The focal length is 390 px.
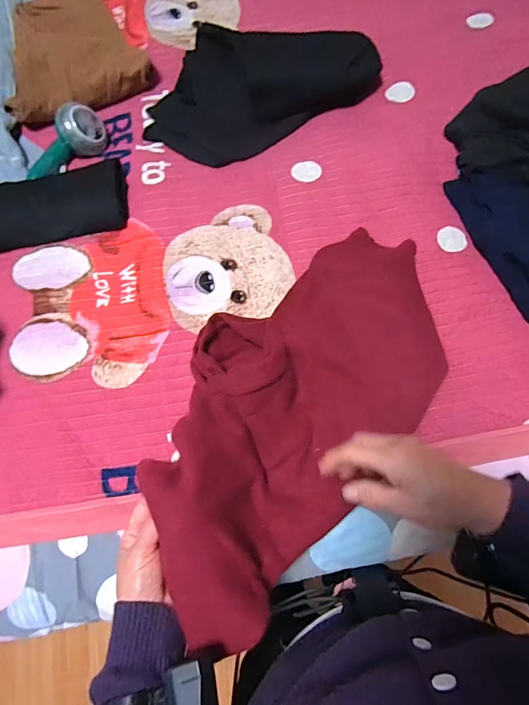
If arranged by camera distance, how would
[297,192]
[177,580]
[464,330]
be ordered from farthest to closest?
1. [297,192]
2. [464,330]
3. [177,580]

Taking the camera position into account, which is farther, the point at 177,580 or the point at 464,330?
the point at 464,330

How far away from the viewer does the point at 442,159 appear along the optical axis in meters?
0.589

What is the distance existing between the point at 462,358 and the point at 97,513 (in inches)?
18.59

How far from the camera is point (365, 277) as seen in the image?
1.547 feet

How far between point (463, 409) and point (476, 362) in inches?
2.56

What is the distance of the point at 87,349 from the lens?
49.5 centimetres

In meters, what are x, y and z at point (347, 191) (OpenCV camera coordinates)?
(0.121, -0.235, 0.569)

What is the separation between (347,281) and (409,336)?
0.098 metres

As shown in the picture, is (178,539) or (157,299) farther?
(157,299)

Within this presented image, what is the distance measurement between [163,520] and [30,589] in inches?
8.87

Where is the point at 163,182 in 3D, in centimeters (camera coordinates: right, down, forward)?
(-15.2, -25.5, 58.4)

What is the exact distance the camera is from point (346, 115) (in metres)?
0.624

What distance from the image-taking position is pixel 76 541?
43.8 cm

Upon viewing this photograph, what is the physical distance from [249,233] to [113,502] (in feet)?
1.273

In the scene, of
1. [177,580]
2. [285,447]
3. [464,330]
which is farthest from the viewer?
[464,330]

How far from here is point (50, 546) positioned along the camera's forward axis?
433 mm

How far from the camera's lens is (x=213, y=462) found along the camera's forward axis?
0.378m

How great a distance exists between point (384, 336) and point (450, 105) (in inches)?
17.73

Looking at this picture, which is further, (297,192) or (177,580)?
(297,192)

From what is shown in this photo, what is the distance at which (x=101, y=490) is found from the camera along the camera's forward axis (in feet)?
1.471

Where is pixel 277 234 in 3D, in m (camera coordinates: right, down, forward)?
(0.019, -0.169, 0.554)

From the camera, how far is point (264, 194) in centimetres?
57.3
